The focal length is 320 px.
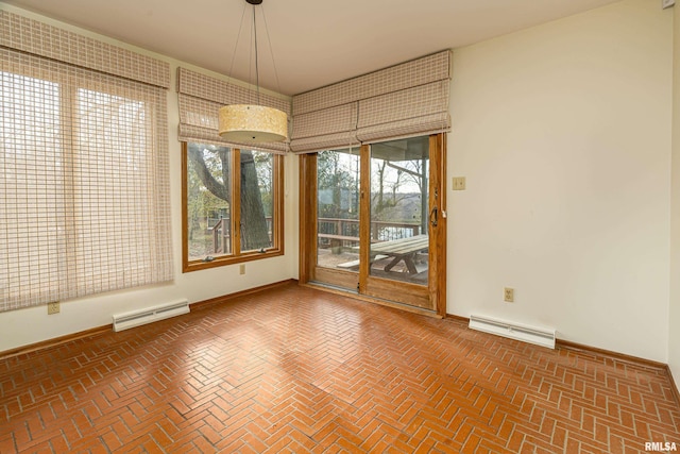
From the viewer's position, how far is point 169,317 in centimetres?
344

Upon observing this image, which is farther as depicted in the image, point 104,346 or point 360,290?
point 360,290

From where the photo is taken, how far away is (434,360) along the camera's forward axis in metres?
2.50

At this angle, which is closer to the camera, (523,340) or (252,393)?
(252,393)

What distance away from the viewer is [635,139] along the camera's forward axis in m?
2.43

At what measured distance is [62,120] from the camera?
2.75 metres

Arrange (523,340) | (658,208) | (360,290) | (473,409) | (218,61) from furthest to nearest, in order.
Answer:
1. (360,290)
2. (218,61)
3. (523,340)
4. (658,208)
5. (473,409)

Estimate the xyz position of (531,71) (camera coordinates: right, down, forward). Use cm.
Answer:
(172, -139, 284)

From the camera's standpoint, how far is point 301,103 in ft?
15.0

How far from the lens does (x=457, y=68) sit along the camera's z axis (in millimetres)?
3236

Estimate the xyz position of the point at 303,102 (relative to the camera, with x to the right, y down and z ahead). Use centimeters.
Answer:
(-53, -178, 454)

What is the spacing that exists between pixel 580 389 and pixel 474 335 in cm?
94

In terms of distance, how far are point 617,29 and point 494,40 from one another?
0.92 meters

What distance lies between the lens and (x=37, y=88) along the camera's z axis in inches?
103

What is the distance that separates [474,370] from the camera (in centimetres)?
235

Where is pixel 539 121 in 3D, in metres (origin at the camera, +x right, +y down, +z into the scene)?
(1.77, -0.94, 2.81)

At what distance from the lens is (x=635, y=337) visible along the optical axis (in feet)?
8.11

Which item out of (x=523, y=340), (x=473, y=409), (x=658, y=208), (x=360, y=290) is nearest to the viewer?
(x=473, y=409)

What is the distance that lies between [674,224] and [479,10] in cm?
216

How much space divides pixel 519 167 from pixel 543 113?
492 millimetres

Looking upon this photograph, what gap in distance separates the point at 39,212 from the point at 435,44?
3867 millimetres

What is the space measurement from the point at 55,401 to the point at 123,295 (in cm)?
130

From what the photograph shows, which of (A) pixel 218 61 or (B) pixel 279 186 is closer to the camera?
(A) pixel 218 61
